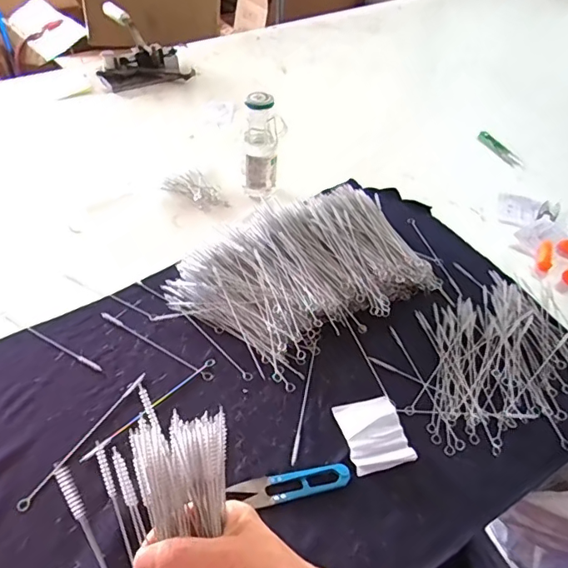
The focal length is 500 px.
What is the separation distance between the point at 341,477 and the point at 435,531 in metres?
0.10

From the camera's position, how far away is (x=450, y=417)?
546mm

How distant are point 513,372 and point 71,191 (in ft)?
2.24

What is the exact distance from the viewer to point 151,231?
74.5cm

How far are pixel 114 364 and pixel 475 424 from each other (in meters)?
0.40

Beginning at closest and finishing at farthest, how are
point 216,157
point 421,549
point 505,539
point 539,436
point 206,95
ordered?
point 421,549 → point 539,436 → point 505,539 → point 216,157 → point 206,95

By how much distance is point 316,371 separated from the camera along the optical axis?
1.905ft

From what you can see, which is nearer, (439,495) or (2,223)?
(439,495)

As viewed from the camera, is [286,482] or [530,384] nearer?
[286,482]

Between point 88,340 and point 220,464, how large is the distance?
0.33 meters

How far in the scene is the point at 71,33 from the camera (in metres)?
1.78

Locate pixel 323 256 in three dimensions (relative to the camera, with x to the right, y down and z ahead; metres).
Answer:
(0.051, -0.035, 0.654)

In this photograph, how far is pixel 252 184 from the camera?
0.79m

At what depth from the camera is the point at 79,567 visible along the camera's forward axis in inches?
17.03

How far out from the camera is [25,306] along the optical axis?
626 mm

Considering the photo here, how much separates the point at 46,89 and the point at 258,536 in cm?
100.4

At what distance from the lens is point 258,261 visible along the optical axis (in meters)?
0.65

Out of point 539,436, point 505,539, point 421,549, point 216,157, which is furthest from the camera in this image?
point 216,157

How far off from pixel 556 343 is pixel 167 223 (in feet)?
1.82

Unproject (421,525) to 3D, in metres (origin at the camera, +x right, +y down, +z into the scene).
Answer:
(0.128, 0.225, 0.473)

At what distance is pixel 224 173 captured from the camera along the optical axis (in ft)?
2.75

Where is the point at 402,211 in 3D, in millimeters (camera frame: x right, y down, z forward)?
(187, -114, 792)

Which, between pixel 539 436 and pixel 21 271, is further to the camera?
pixel 21 271
